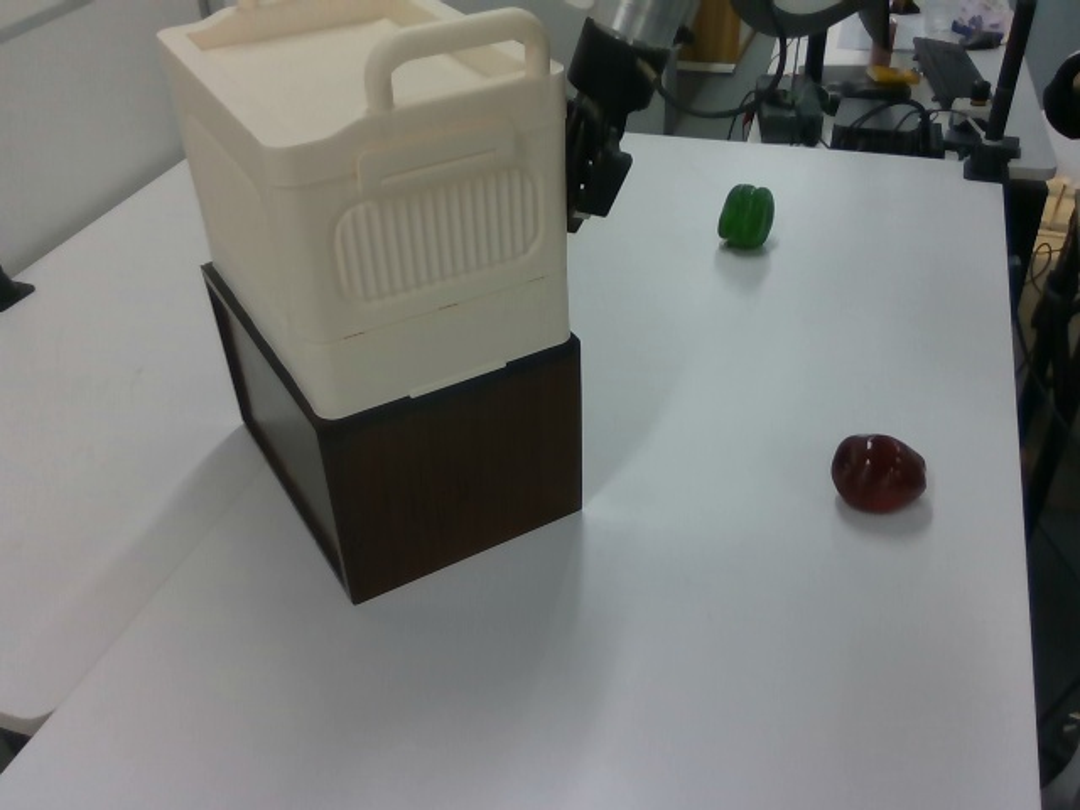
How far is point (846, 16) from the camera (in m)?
0.713
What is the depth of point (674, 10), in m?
0.795
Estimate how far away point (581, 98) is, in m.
0.899
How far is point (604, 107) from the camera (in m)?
0.848
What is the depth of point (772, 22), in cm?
71.7
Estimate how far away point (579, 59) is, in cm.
84.2
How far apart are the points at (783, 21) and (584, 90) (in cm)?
18.5
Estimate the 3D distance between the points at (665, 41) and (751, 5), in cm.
10.9
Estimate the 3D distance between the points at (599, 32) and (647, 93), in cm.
6.6
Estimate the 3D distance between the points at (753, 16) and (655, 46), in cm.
11.9
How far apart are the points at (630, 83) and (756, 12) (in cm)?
13.9
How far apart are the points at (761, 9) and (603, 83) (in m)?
0.159
